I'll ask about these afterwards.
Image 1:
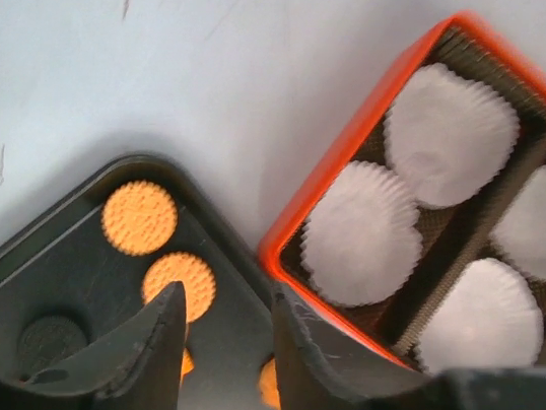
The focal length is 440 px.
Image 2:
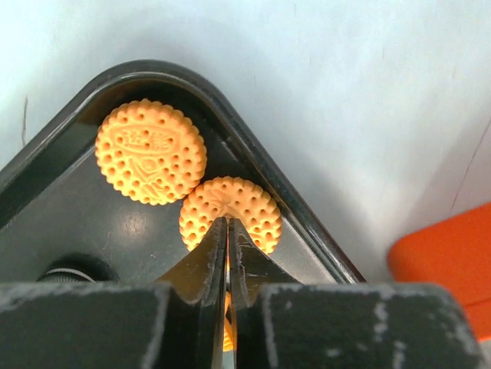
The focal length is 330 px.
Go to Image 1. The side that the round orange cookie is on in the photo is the left.
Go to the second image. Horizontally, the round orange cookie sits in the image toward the left.
